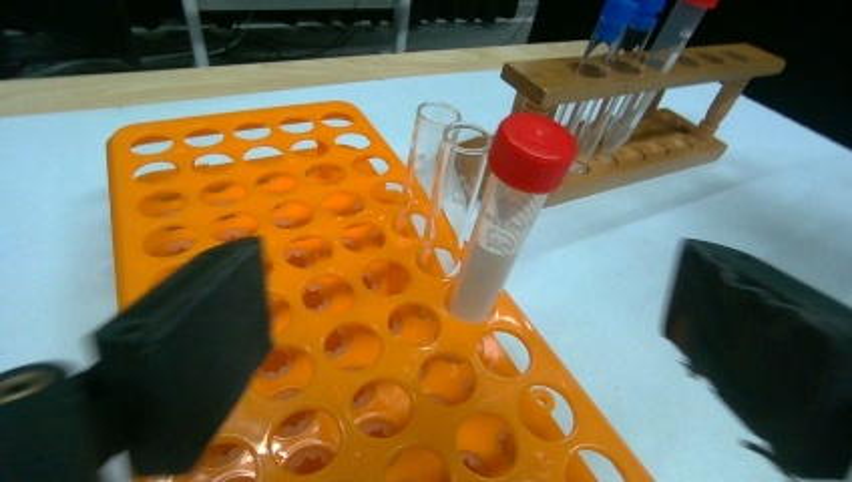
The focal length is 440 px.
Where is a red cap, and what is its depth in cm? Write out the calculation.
Pixel: (533, 147)
Edges: (493, 140), (569, 166)
Apparent size = √((569 - 493)² + (166 - 140)²) = 80 px
Real size ≈ 1.9 cm
Depth = focal length · real size / apparent size = 440 · 1.9 / 80 = 10.4 cm
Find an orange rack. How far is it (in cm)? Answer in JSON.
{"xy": [398, 394], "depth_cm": 13.4}
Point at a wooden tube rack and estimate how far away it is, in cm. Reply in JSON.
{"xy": [672, 145], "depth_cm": 35.0}
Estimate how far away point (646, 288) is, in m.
0.25
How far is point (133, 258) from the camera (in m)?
0.15
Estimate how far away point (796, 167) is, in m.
0.39
